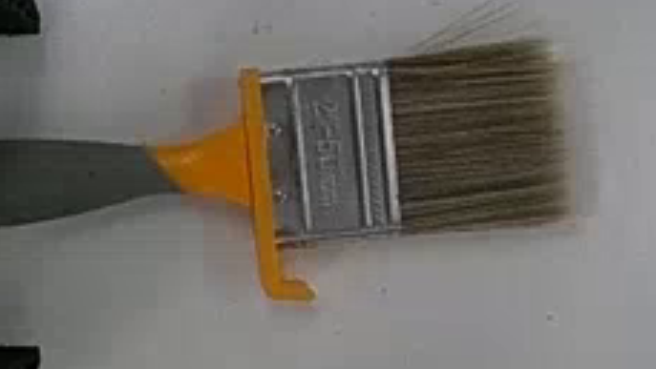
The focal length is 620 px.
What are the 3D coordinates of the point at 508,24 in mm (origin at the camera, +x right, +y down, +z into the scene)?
(53, -48, 193)

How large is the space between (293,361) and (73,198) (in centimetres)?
8.0

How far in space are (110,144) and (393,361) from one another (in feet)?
0.346

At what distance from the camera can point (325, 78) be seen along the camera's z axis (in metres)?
0.171

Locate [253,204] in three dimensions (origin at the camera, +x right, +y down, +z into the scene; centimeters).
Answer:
(-2.1, 0.5, 16.7)

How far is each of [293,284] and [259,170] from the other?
3.5 centimetres

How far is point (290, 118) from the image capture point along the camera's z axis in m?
0.169

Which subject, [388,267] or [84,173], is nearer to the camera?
[84,173]

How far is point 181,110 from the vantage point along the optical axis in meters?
0.178

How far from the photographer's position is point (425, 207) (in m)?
0.177

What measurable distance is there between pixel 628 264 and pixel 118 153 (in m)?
0.157

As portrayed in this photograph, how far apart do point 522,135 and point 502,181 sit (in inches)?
0.55

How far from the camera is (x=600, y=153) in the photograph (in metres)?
0.199

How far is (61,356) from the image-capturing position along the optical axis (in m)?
0.174

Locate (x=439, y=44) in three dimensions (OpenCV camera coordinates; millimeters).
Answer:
(32, -42, 189)

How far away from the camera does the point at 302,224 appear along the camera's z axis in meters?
0.170

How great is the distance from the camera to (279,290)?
0.173 meters

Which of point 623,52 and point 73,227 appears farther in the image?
point 623,52

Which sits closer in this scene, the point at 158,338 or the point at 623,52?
the point at 158,338

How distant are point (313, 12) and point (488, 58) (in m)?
0.051

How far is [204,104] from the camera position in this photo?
17.9 cm
